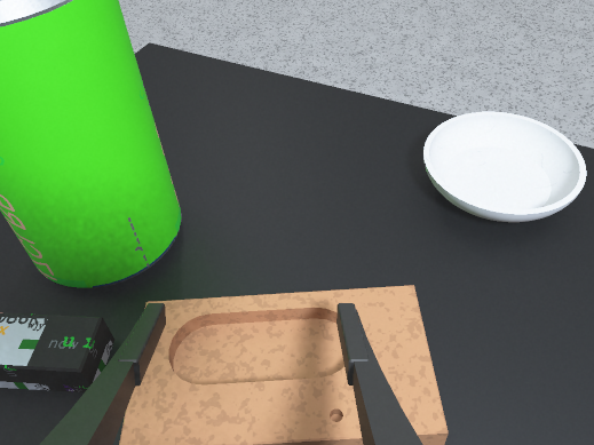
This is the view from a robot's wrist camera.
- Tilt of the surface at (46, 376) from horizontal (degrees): 90 degrees
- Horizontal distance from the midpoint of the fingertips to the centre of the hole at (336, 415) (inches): 1.4 inches
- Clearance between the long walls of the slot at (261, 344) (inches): 1.1 inches
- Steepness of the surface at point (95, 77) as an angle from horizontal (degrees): 90 degrees
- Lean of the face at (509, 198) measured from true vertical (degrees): 90 degrees
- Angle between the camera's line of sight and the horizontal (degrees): 48 degrees
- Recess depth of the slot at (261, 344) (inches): 0.3 inches
